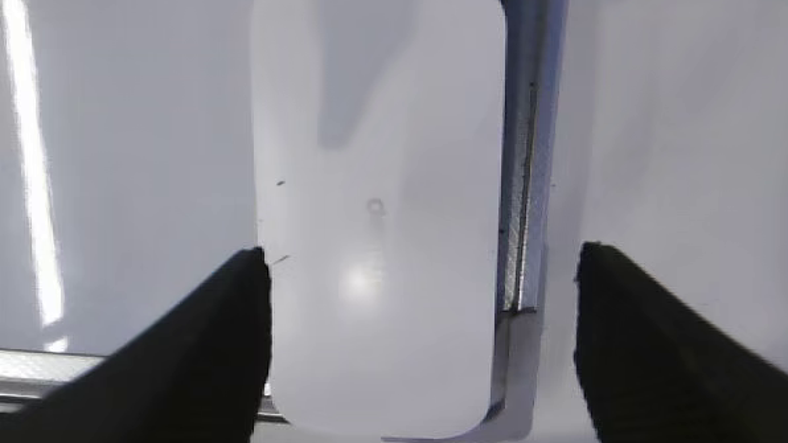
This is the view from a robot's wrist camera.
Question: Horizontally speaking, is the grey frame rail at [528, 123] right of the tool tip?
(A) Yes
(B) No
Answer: A

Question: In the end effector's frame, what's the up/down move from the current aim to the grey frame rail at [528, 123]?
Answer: Up by 0.3 centimeters.

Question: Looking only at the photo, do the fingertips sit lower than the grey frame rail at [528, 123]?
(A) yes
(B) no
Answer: A

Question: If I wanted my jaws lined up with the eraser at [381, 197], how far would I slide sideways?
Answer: Left by 0.9 centimeters.

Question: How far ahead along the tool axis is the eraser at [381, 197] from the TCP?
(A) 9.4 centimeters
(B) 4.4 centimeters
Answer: B

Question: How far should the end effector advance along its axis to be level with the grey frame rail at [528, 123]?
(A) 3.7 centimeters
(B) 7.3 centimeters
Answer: B

